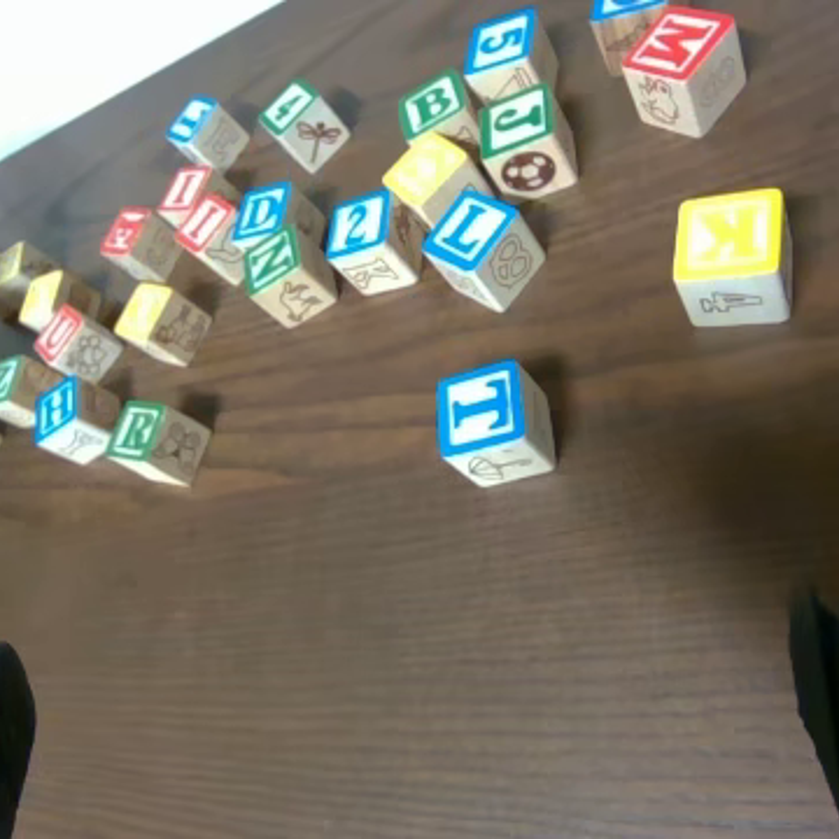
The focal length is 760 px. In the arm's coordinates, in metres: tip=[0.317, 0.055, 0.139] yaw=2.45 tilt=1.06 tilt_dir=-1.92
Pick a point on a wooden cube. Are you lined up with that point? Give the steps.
Wooden cube: pixel (732, 255)
Where the gripper would land if lowered straight down: (665, 787)
Error right in the picture ≈ 0.052 m
Error up in the picture ≈ 0.139 m
Picture right, in the arm's axes = (cos(yaw), sin(yaw)) = (cos(2.45), sin(2.45)) = (-0.770, 0.638)
Picture up, in the arm's axes = (-sin(yaw), cos(yaw)) = (-0.638, -0.770)
Move = error right * picture right + error up * picture up = 0.052 * (-0.770, 0.638) + 0.139 * (-0.638, -0.770) = (-0.129, -0.074) m
Goal = tip + move = (0.317, 0.055) + (-0.129, -0.074) = (0.188, -0.019) m
Distance to move = sqrt((-0.129)^2 + (-0.074)^2) = 0.149 m
Lined up (within 0.02 m)? 0.149 >= 0.02, so no
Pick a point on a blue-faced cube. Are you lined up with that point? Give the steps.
Blue-faced cube: pixel (495, 422)
Where the gripper would land if lowered straight down: (665, 787)
Error right in the picture ≈ -0.028 m
Error up in the picture ≈ 0.106 m
Picture right, in the arm's axes = (cos(yaw), sin(yaw)) = (cos(2.45), sin(2.45)) = (-0.770, 0.638)
Picture up, in the arm's axes = (-sin(yaw), cos(yaw)) = (-0.638, -0.770)
Move = error right * picture right + error up * picture up = -0.028 * (-0.770, 0.638) + 0.106 * (-0.638, -0.770) = (-0.046, -0.099) m
Goal = tip + move = (0.317, 0.055) + (-0.046, -0.099) = (0.271, -0.044) m
Distance to move = sqrt((-0.046)^2 + (-0.099)^2) = 0.109 m
Lined up (within 0.02 m)? 0.109 >= 0.02, so no
